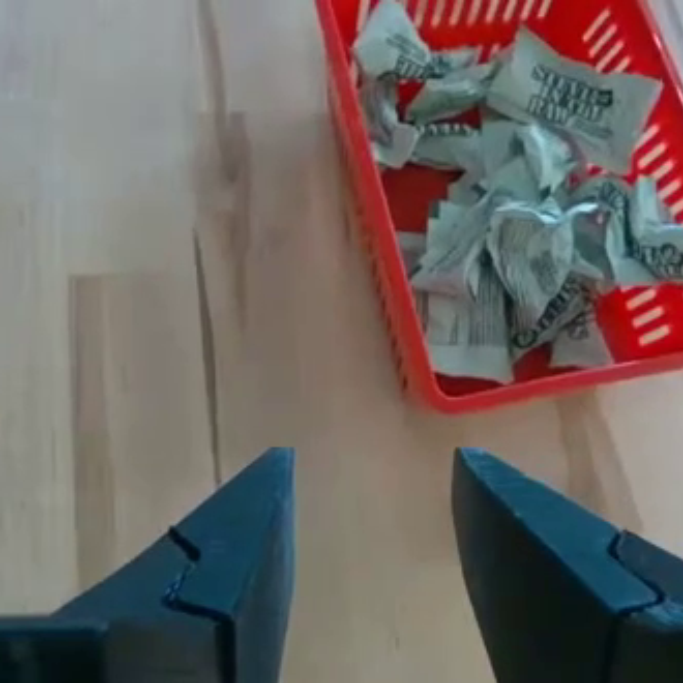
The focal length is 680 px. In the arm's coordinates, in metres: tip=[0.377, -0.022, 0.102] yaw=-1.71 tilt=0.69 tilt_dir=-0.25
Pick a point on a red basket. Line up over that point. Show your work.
Red basket: at (667, 330)
Spot straight below the gripper: (328, 539)
Offset right in the picture ≈ 0.115 m
Offset up in the picture ≈ 0.069 m
Picture right, in the arm's axes = (cos(yaw), sin(yaw)) = (cos(-1.71), sin(-1.71)) = (-0.139, -0.990)
Picture up, in the arm's axes = (-sin(yaw), cos(yaw)) = (0.990, -0.139)
Move = offset right * picture right + offset up * picture up = 0.115 * (-0.139, -0.990) + 0.069 * (0.990, -0.139) = (0.052, -0.123) m
Target = tip + move = (0.377, -0.022) + (0.052, -0.123) = (0.429, -0.145) m
Length of the move = sqrt(0.052^2 + (-0.123)^2) = 0.134 m
Lined up before moving (within 0.02 m)? 0.134 >= 0.02, so no
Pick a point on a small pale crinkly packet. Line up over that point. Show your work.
Small pale crinkly packet: at (547, 90)
Spot straight below the gripper: (328, 539)
Offset right in the picture ≈ 0.076 m
Offset up in the picture ≈ 0.153 m
Picture right, in the arm's axes = (cos(yaw), sin(yaw)) = (cos(-1.71), sin(-1.71)) = (-0.139, -0.990)
Picture up, in the arm's axes = (-sin(yaw), cos(yaw)) = (0.990, -0.139)
Move = offset right * picture right + offset up * picture up = 0.076 * (-0.139, -0.990) + 0.153 * (0.990, -0.139) = (0.141, -0.097) m
Target = tip + move = (0.377, -0.022) + (0.141, -0.097) = (0.518, -0.119) m
Length of the move = sqrt(0.141^2 + (-0.097)^2) = 0.171 m
Lined up before moving (within 0.02 m)? 0.171 >= 0.02, so no
